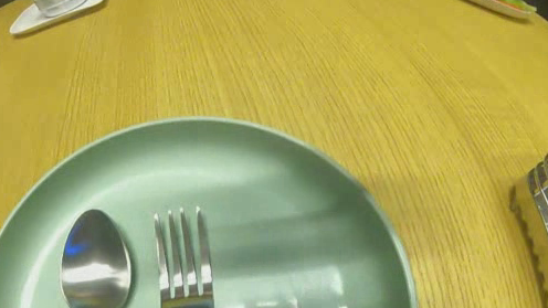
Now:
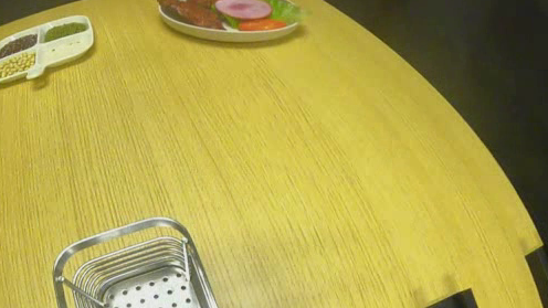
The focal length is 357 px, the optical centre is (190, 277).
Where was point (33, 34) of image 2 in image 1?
out of view
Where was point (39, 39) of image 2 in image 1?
out of view
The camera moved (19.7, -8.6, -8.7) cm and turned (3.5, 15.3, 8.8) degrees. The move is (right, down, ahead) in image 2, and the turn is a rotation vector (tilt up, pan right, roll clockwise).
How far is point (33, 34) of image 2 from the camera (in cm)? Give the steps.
In image 1: out of view, so can't triangulate
Depth: about 39.4 cm
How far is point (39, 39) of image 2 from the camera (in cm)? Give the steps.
In image 1: out of view, so can't triangulate
Depth: about 38.2 cm
